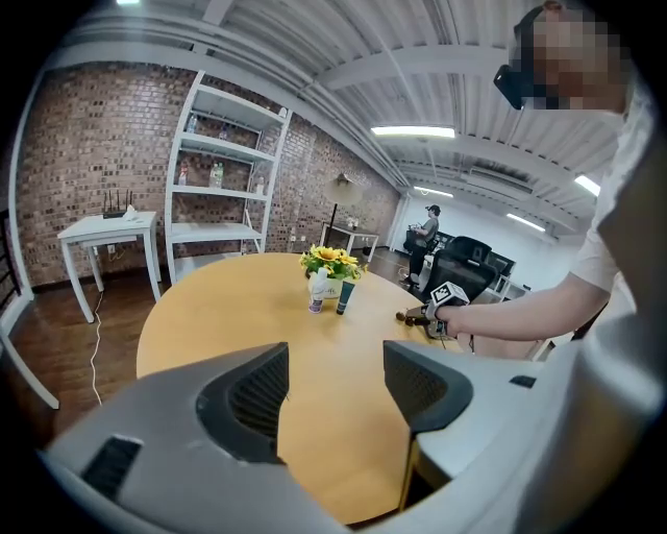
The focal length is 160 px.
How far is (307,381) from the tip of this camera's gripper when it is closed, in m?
0.246

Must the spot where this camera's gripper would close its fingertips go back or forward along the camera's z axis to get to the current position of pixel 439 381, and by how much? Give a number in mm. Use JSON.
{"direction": "back", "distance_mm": 58}

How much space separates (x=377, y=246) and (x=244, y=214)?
4.783 m

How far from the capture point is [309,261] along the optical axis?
0.545 m

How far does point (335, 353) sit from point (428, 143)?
3.397m

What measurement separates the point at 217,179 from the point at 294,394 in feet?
5.652

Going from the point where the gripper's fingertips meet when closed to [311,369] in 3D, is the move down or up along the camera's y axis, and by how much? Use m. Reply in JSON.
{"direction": "down", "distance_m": 0.173}

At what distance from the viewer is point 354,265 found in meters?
0.552

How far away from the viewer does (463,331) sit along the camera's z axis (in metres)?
0.319

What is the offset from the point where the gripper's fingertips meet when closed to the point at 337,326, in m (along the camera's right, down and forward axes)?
(-0.010, 0.136, 0.326)

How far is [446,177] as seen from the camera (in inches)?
131.58

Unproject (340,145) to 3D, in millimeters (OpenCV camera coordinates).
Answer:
(49, -2325, 2724)

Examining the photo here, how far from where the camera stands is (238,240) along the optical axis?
6.645 ft

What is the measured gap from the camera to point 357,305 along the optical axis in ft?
1.883

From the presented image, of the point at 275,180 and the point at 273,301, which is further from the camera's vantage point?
the point at 275,180

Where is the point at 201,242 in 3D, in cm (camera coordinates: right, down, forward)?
(-175.4, -24.9, 164.8)

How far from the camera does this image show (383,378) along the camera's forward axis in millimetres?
302

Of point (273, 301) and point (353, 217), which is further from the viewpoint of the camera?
point (353, 217)

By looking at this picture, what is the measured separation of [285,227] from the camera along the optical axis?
8.473 feet

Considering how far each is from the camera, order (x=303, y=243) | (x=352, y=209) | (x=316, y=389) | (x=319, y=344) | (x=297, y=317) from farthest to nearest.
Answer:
(x=352, y=209), (x=303, y=243), (x=297, y=317), (x=319, y=344), (x=316, y=389)

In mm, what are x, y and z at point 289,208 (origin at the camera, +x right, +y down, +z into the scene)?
(-814, -902, 2498)

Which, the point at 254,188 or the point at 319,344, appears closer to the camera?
the point at 319,344

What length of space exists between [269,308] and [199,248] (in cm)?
201.7

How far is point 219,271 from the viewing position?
20.45 inches

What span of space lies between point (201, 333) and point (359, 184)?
402.2 cm

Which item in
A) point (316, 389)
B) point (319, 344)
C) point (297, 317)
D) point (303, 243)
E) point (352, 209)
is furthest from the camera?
point (352, 209)

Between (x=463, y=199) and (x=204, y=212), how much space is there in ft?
20.014
